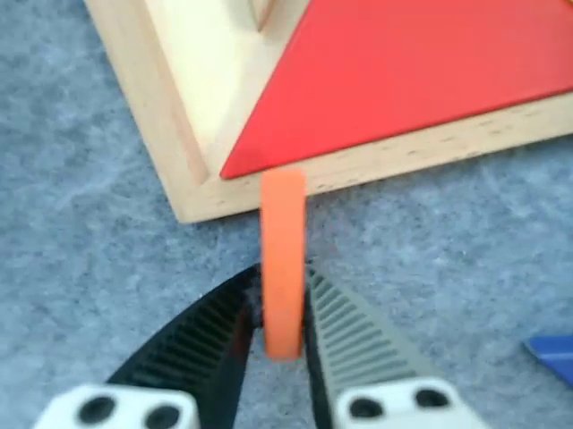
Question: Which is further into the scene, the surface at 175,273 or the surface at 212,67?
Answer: The surface at 175,273

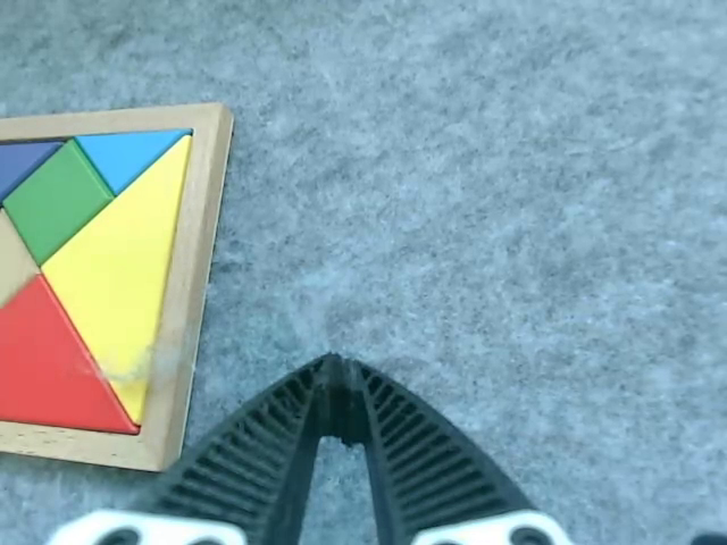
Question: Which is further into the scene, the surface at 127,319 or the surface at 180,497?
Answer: The surface at 127,319

